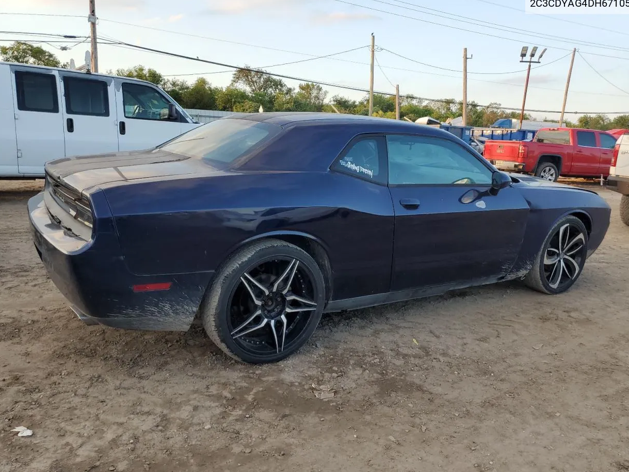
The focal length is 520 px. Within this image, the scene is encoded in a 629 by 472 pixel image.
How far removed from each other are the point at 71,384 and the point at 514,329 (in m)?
3.05

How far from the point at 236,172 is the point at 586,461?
230cm

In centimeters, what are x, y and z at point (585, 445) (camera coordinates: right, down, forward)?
(132, 102, 253)

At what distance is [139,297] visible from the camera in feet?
8.79

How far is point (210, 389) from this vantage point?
284 centimetres

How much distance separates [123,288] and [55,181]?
1.04m

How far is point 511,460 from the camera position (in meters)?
2.38

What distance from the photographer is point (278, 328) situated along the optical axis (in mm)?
3177

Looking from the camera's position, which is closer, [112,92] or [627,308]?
[627,308]

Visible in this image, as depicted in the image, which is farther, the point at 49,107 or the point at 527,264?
the point at 49,107

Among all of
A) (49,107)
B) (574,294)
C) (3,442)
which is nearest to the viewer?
(3,442)

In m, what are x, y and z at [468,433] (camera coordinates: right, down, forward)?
(0.76, 0.98, 2.57)

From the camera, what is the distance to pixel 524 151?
1421cm

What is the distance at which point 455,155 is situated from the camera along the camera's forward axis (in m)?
3.97

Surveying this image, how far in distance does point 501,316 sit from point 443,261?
2.81 ft

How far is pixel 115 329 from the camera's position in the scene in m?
3.48

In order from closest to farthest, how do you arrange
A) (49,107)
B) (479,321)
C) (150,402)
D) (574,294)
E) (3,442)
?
1. (3,442)
2. (150,402)
3. (479,321)
4. (574,294)
5. (49,107)

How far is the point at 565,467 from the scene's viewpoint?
235 centimetres

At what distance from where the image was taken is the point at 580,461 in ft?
7.86

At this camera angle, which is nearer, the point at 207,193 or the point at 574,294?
the point at 207,193

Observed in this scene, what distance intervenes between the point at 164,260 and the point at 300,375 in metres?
1.04

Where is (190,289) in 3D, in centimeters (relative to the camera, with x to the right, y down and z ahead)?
(-66, 29, 279)

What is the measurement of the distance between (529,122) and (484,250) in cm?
6354
